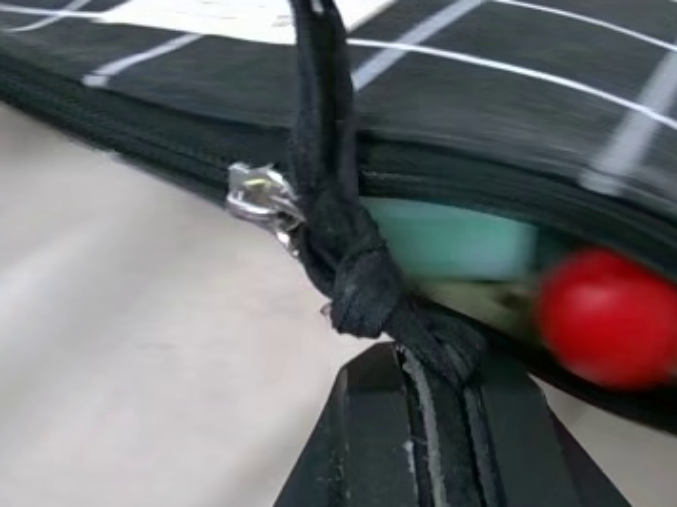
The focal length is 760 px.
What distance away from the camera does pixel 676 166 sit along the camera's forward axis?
85 mm

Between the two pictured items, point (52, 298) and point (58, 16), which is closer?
point (58, 16)

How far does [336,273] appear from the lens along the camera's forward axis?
86mm

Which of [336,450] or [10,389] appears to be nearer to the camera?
[336,450]

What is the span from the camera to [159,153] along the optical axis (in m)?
0.103

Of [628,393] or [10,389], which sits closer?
[628,393]

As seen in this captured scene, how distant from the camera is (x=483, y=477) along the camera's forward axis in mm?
65

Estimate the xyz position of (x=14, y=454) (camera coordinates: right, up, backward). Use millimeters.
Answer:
(-82, -51, -188)

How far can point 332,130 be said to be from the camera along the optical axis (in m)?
0.086

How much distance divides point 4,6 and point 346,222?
0.392 feet

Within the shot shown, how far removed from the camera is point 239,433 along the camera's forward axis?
0.562ft

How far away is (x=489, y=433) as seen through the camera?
6.9 centimetres

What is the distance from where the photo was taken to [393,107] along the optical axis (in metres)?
0.092

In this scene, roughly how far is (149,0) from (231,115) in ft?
0.261

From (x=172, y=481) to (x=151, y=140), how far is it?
9.7cm

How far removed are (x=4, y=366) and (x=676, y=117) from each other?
0.578ft

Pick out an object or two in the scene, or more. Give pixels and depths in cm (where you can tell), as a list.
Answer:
- black zipper pull cord (332, 195)
- light-green highlighter (445, 237): 8.7 cm

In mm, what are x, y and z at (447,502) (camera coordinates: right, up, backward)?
(9, -21, -64)
